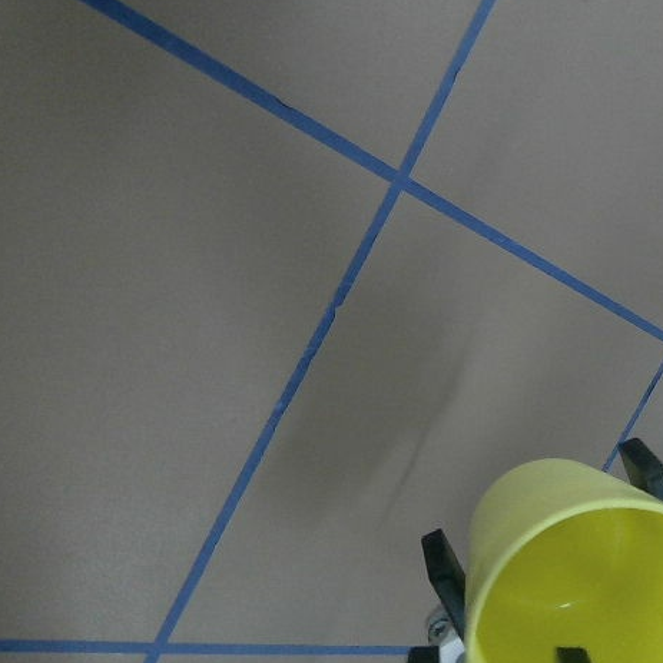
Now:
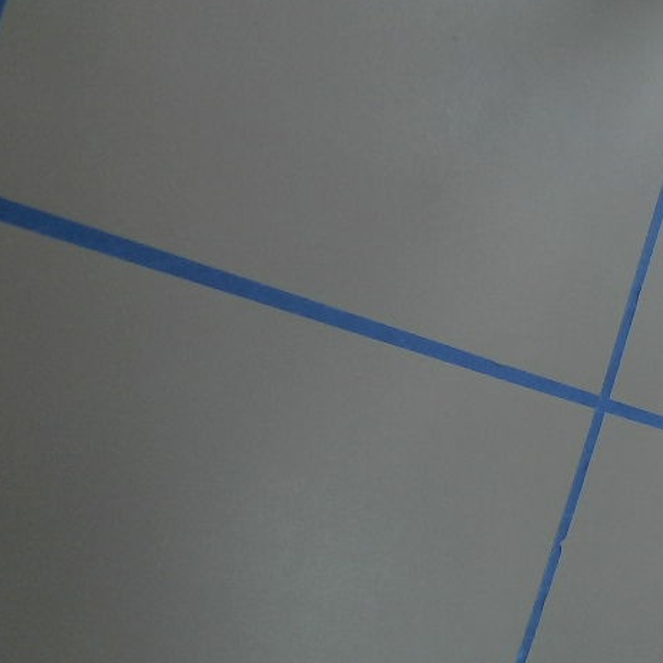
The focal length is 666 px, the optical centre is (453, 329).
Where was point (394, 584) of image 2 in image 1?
[143, 302]
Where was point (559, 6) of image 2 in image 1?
out of view
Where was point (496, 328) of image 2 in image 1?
[285, 64]
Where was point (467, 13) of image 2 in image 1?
out of view
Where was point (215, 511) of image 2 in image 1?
out of view
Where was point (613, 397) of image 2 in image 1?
[412, 176]
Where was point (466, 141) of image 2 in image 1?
out of view
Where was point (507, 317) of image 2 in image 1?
[300, 55]
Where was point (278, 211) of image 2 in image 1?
out of view
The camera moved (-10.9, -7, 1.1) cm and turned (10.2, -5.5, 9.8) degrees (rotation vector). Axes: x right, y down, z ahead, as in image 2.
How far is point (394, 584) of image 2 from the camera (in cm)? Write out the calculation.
In image 1: (143, 302)
Lens distortion: small
Without the rotation = (143, 302) rotated by (-10.2, 5.5, -9.8) degrees = (223, 466)
Shift in x = 223 - 394 = -171 px
Pixels from centre = 223 - 453 = -230 px
Depth = (focal length × move right - pixels from centre × move ahead) / shift = (666 × (-10.9) - (-230) × 1.1) / (-171) = (-7259.4 - (-253)) / (-171) = -7006.4 / (-171) = 41.0 cm
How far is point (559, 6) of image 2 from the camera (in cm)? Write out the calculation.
In image 1: out of view, so can't triangulate
Depth by eye ≈ 41.6 cm
